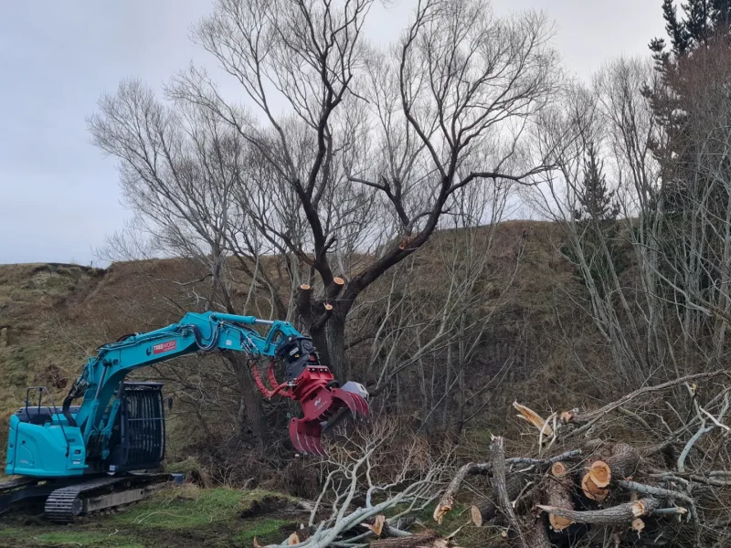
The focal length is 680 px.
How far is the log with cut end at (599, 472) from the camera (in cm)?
620.3
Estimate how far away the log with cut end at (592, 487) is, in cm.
627.3
